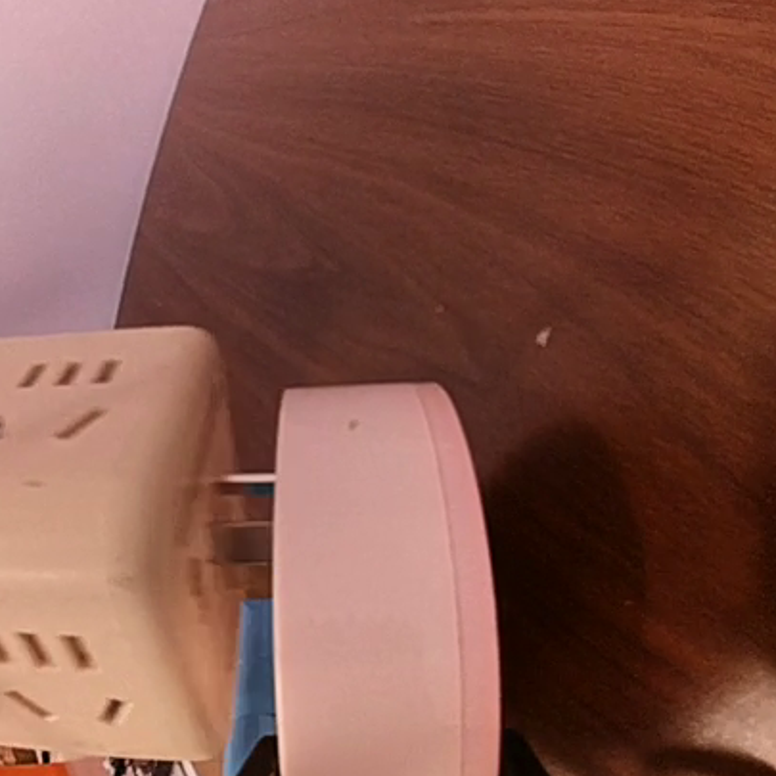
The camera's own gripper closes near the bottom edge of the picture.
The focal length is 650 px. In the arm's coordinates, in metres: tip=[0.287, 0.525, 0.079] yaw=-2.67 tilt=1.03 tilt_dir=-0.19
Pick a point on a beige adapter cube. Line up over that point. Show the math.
Beige adapter cube: pixel (6, 527)
Where the gripper would land: (610, 685)
Error right in the image ≈ 0.000 m
Error up in the image ≈ 0.038 m
Image right, in the arm's axes = (cos(yaw), sin(yaw)) = (cos(-2.67), sin(-2.67)) = (-0.891, -0.454)
Image up, in the arm's axes = (-sin(yaw), cos(yaw)) = (0.454, -0.891)
Move = error right × image right + error up × image up = 0.000 × (-0.891, -0.454) + 0.038 × (0.454, -0.891) = (0.017, -0.034) m
Target = tip + move = (0.287, 0.525) + (0.017, -0.034) = (0.304, 0.491) m
Length of the move = √(0.017² + (-0.034)²) = 0.038 m
Lined up to begin with (within 0.02 m)? 0.038 ≥ 0.02, so no
